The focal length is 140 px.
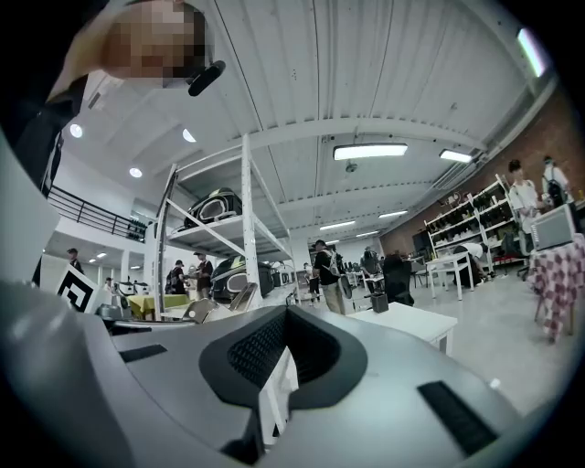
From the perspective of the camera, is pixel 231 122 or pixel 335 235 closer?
pixel 231 122

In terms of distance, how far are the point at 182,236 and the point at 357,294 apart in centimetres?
489.7

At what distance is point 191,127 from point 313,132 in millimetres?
1432

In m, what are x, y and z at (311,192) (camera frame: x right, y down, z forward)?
(0.491, -0.987, 2.994)

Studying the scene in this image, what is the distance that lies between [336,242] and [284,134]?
5.117 m

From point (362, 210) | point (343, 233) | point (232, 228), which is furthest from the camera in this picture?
point (343, 233)

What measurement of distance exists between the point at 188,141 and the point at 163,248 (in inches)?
71.25

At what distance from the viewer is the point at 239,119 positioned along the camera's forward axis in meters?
1.226

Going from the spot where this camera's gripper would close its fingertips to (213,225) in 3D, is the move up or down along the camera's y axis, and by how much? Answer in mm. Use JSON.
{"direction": "up", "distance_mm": 106}

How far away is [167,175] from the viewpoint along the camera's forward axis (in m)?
1.914

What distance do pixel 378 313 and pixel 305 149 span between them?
6.990 ft

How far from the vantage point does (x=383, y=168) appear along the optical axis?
2.361 metres

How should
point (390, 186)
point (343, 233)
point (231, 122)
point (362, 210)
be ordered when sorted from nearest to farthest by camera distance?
point (231, 122) < point (390, 186) < point (362, 210) < point (343, 233)

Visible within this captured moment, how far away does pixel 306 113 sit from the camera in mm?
1291

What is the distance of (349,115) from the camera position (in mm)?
1319

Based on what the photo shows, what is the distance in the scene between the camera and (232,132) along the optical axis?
1.374 m

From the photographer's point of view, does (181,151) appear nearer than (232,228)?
No

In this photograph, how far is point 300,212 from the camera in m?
3.861

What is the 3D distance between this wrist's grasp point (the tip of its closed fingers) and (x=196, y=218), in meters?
0.730

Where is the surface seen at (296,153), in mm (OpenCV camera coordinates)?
(110, -1253, 1891)

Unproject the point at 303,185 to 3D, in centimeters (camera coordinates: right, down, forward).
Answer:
(27.8, -104.4, 270.2)

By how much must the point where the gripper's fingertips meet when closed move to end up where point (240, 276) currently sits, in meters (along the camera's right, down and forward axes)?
(-0.250, 0.160, 0.590)

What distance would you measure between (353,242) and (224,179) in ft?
18.560

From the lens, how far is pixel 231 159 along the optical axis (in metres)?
0.718

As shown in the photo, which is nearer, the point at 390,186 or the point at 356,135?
the point at 356,135

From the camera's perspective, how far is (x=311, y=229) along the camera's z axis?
5.153 meters

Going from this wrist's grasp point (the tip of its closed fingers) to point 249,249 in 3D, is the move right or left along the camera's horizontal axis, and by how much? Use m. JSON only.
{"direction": "left", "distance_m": 0.149}
